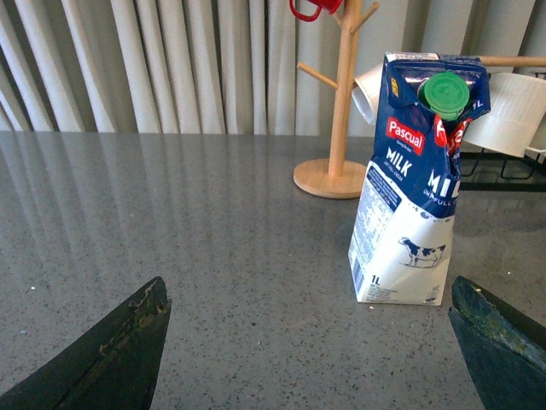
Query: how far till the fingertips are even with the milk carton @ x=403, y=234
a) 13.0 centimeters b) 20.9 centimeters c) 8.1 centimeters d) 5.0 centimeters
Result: a) 13.0 centimeters
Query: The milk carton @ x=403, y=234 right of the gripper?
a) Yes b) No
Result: a) Yes
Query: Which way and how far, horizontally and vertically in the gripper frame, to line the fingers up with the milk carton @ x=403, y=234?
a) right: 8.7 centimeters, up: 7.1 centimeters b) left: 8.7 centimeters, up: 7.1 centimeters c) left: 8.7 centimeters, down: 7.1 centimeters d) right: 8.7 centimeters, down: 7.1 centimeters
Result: d) right: 8.7 centimeters, down: 7.1 centimeters
